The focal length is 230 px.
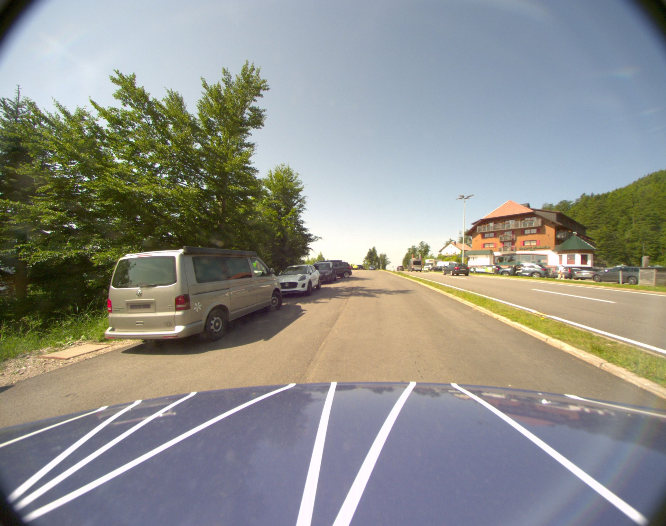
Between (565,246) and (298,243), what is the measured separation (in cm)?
6391

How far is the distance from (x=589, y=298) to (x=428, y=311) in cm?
731

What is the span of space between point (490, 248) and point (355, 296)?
69416 millimetres

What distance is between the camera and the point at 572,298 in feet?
30.5

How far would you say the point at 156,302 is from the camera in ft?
13.6

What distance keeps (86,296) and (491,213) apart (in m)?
78.0

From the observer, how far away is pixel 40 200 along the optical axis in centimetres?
890

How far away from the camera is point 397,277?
23.4 metres

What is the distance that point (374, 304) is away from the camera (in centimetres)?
896

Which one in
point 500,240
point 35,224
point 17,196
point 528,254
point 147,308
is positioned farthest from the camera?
point 500,240

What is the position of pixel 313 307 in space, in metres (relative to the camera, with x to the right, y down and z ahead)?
(-0.77, 1.59, 8.86)

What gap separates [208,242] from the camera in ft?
29.4

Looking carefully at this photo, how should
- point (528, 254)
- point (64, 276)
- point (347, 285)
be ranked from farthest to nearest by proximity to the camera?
point (528, 254) → point (347, 285) → point (64, 276)

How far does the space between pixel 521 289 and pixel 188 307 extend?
15343 mm

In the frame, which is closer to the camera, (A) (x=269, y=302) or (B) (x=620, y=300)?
(A) (x=269, y=302)

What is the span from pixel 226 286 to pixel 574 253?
233 feet

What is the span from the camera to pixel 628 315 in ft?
21.2

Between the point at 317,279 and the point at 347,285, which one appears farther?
the point at 347,285

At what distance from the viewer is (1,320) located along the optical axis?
8.41 m

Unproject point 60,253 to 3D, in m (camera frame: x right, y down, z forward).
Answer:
(-7.91, -0.36, 6.76)

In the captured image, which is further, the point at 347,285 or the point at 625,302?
the point at 347,285

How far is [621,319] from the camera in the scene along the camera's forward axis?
19.9 feet

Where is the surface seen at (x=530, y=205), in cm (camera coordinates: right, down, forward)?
(5235, -1607, 6248)
